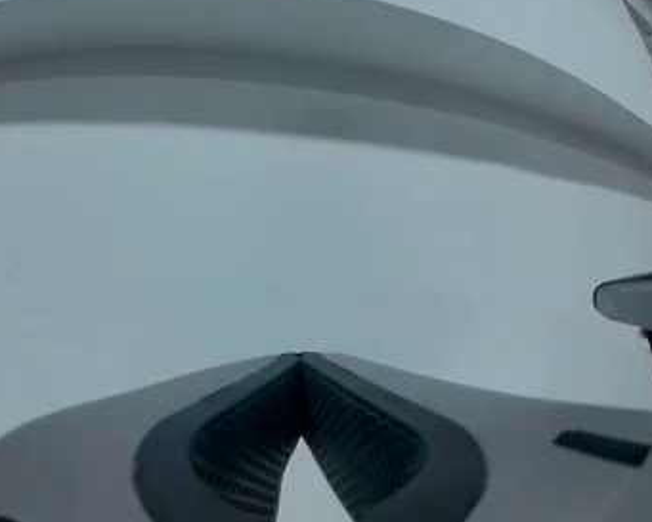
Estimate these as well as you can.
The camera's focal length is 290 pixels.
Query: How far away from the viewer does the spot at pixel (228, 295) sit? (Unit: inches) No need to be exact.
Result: 17 inches
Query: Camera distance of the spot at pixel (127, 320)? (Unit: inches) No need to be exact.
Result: 15 inches
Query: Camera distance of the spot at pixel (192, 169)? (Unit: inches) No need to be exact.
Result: 16 inches
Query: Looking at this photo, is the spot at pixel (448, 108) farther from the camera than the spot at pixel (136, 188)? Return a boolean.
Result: True
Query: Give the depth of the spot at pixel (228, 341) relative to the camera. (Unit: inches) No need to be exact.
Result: 17 inches
